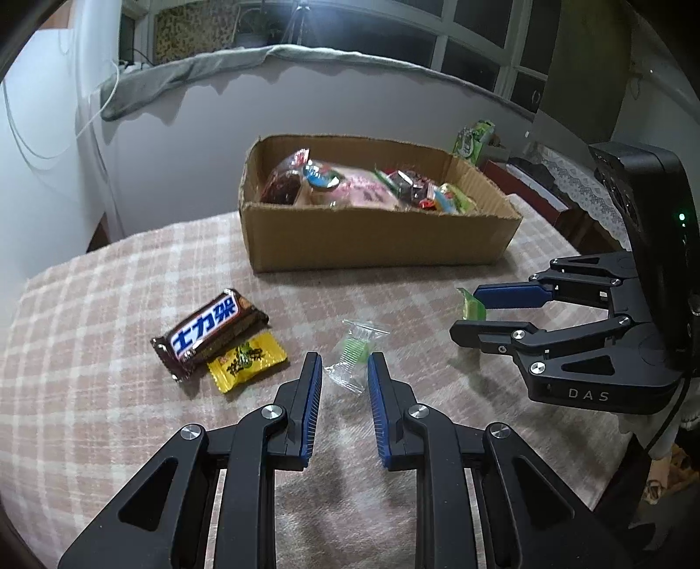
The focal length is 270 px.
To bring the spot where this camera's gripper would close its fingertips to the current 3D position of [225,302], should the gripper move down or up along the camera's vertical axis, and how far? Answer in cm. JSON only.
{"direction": "up", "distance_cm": 2.8}

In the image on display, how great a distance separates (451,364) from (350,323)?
3.11 inches

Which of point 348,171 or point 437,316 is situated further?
point 348,171

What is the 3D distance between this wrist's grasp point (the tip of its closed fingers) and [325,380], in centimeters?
3.8

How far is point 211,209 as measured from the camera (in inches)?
25.02

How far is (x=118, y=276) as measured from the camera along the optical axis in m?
0.186

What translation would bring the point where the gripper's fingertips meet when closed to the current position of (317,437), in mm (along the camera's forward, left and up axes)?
(4, 15, -47)

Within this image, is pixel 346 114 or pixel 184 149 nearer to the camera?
pixel 184 149

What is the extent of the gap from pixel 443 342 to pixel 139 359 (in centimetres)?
22.2

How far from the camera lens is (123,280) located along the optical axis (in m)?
0.185

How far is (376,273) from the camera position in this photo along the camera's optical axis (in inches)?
8.93

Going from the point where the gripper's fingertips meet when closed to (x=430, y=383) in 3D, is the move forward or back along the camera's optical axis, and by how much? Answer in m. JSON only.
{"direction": "forward", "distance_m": 0.035}

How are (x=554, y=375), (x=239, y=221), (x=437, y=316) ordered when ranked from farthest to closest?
(x=239, y=221) > (x=437, y=316) > (x=554, y=375)

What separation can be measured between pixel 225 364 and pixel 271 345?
3.3cm

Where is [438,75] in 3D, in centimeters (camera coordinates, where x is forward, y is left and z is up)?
(57.2, -27.7, 64.0)

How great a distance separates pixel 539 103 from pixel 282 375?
2494 mm

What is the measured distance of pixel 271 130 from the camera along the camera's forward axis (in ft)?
1.816

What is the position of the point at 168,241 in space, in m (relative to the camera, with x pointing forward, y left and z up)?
(0.222, 0.175, 0.049)

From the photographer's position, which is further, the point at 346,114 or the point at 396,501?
the point at 346,114

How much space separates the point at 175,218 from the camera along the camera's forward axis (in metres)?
0.599

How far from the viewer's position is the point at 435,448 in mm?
63

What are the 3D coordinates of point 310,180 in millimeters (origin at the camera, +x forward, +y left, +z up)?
(201, 27, 88)

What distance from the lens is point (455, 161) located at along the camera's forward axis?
31.3 cm

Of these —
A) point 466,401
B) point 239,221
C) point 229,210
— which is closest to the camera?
point 466,401

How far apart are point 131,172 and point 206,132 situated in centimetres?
21.4

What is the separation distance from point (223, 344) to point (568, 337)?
19.3 cm

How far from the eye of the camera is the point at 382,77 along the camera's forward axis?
54.1 centimetres
